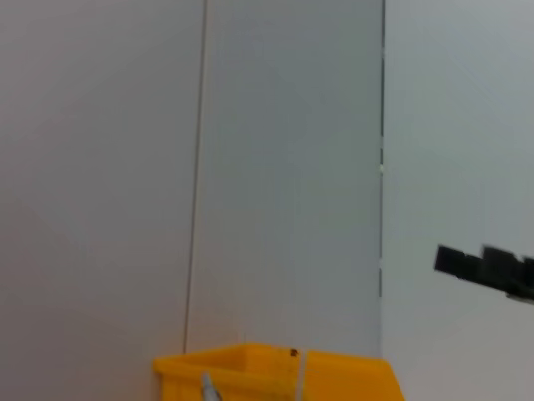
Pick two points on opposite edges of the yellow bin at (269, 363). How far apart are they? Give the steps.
Physical span ≈ 22.4 cm
Edges: (157, 372), (392, 372)
Apparent span = 392 − 157 = 235 px
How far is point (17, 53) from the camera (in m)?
0.49
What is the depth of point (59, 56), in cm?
52.2
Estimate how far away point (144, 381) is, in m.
0.58
